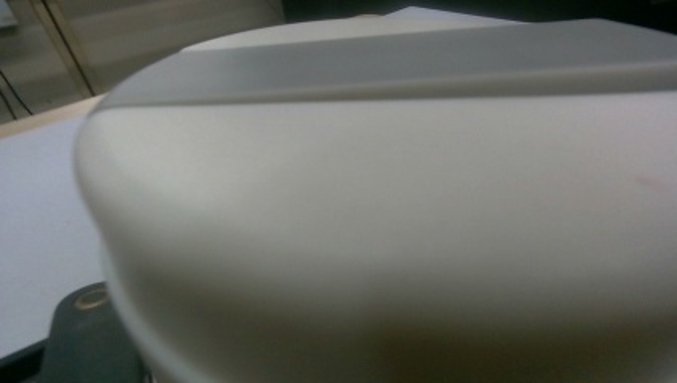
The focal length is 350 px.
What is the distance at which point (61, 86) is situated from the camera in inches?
46.74

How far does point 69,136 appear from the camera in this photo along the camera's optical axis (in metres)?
0.293

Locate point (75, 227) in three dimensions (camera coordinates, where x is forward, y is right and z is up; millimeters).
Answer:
(204, -156, -21)

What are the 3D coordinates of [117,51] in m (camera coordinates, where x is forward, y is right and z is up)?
(1.273, -0.820, 0.519)

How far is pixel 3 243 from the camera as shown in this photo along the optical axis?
19.7cm

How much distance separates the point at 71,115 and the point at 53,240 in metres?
0.239

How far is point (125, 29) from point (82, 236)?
54.69 inches

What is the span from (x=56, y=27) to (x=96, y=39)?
0.111m

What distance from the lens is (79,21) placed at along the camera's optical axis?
1155mm

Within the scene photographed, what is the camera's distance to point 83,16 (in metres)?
1.160

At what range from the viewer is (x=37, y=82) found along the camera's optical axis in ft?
3.723

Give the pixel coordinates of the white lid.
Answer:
(384, 224)

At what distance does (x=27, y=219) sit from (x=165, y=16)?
4.656ft

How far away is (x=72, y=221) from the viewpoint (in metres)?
0.208

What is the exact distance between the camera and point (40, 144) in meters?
0.284
